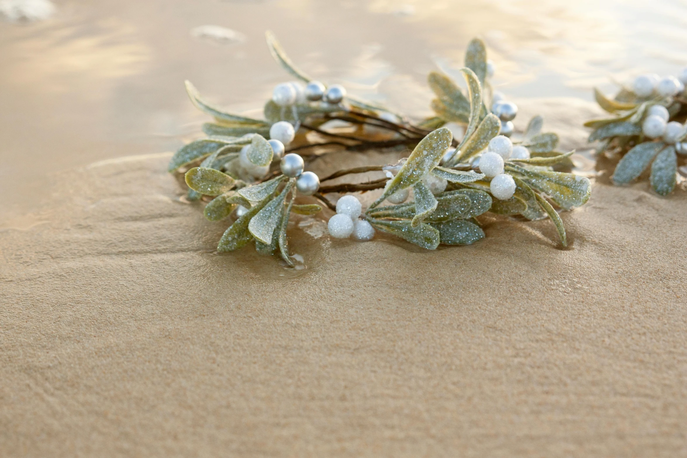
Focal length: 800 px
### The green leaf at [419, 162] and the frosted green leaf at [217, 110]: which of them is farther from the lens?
The frosted green leaf.

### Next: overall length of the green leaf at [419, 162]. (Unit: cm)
4.5 centimetres.

